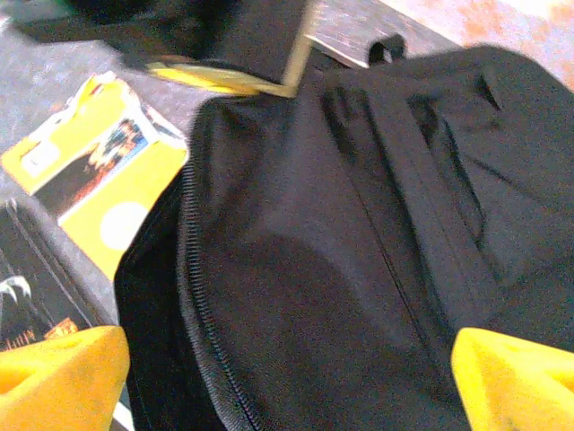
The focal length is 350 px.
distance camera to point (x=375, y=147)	0.26 m
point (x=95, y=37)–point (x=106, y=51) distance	0.45 m
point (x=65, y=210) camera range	0.37 m
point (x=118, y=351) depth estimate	0.09 m
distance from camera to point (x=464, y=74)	0.30 m
